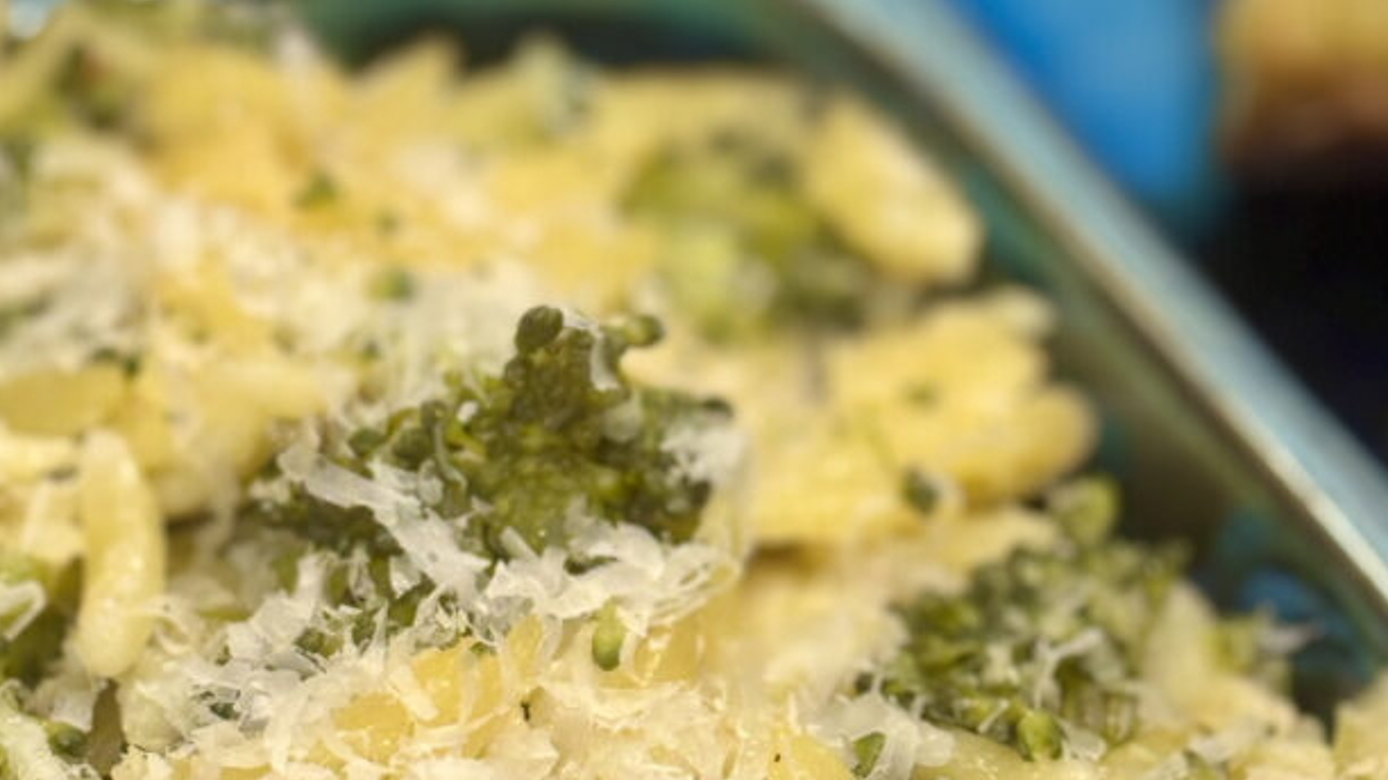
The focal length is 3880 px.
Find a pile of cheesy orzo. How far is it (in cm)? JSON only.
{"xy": [468, 731], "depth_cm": 17.9}
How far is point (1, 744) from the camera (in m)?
0.181
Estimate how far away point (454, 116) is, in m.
0.222
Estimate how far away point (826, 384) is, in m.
0.211
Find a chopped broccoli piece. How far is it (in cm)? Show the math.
Pixel: (520, 456)
Edges: (264, 522), (724, 404)
Size in the image = √((724 - 264)² + (522 - 404)²) = 475 px
Physical size ≈ 2.3 cm
Distance = focal length · physical size / size in the image = 3880 · 2.3 / 475 = 18.8 cm
